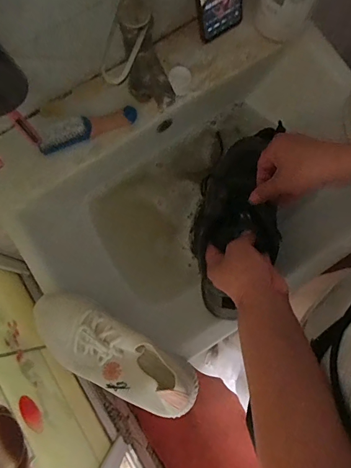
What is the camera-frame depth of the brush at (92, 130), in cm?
58.1
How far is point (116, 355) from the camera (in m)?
0.442
